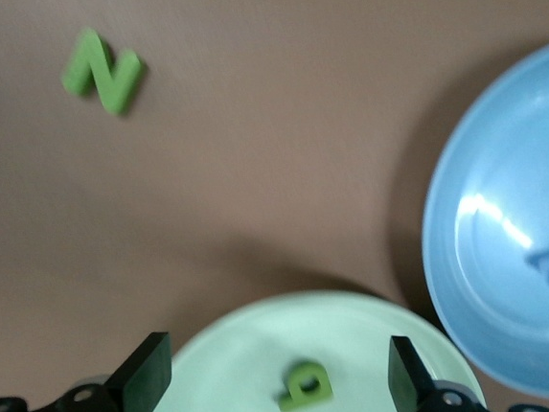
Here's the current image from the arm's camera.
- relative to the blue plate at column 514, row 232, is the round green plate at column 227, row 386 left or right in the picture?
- Left.
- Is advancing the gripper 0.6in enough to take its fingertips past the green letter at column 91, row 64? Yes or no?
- No.
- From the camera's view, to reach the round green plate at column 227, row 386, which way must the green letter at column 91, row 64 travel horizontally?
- Right.
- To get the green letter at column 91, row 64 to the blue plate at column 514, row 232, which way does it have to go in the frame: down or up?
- Down.
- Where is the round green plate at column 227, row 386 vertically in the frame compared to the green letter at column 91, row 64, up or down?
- Down.
